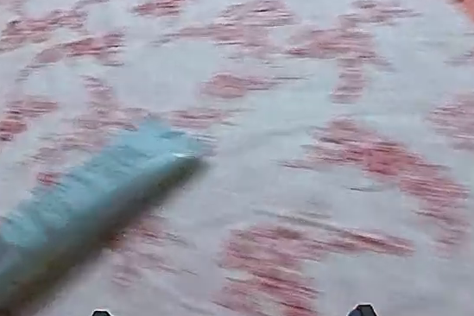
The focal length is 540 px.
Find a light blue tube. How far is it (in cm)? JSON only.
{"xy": [65, 217], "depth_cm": 18.0}
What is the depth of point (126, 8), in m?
0.307
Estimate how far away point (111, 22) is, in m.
0.301
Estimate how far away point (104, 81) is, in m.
0.259
